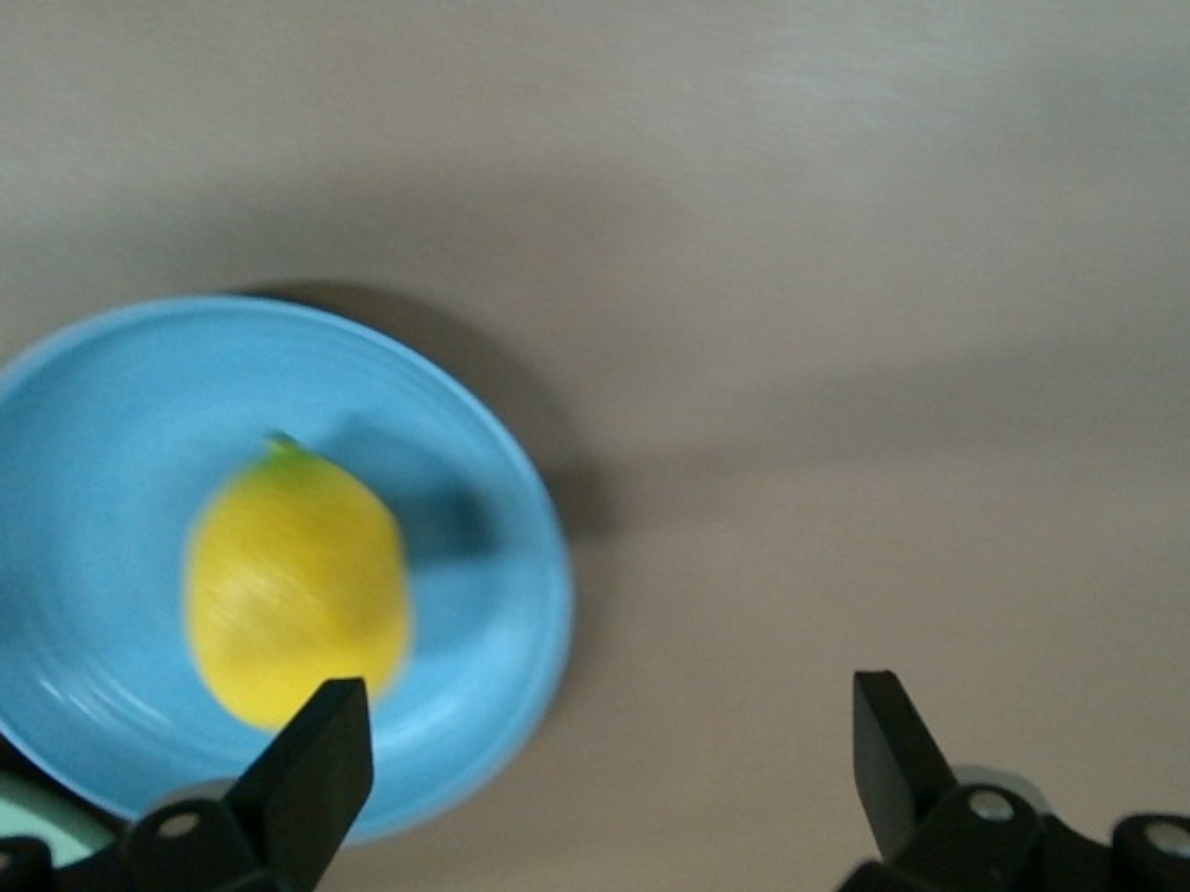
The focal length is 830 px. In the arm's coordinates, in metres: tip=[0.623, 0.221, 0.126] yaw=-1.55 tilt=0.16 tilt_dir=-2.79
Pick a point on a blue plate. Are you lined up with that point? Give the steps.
Blue plate: at (122, 419)
Going straight down, the gripper lands at: (613, 461)
Gap right in the image ≈ -0.157 m
Gap up in the image ≈ 0.024 m
Image right, in the arm's axes = (cos(yaw), sin(yaw)) = (cos(-1.55), sin(-1.55)) = (0.021, -1.000)
Image up, in the arm's axes = (-sin(yaw), cos(yaw)) = (1.000, 0.021)
Move = gap right × image right + gap up × image up = -0.157 × (0.021, -1.000) + 0.024 × (1.000, 0.021) = (0.021, 0.158) m
Target = tip + move = (0.623, 0.221) + (0.021, 0.158) = (0.644, 0.379) m
Distance to move = √(0.021² + 0.158²) = 0.159 m
Lined up (within 0.02 m)? 0.159 ≥ 0.02, so no
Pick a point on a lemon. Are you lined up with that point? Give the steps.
Lemon: at (296, 582)
Going straight down, the gripper lands at: (613, 461)
Gap right in the image ≈ -0.090 m
Gap up in the image ≈ -0.013 m
Image right, in the arm's axes = (cos(yaw), sin(yaw)) = (cos(-1.55), sin(-1.55)) = (0.021, -1.000)
Image up, in the arm's axes = (-sin(yaw), cos(yaw)) = (1.000, 0.021)
Move = gap right × image right + gap up × image up = -0.090 × (0.021, -1.000) + (-0.013) × (1.000, 0.021) = (-0.015, 0.090) m
Target = tip + move = (0.623, 0.221) + (-0.015, 0.090) = (0.608, 0.311) m
Distance to move = √((-0.015)² + 0.090²) = 0.091 m
Lined up (within 0.02 m)? 0.091 ≥ 0.02, so no
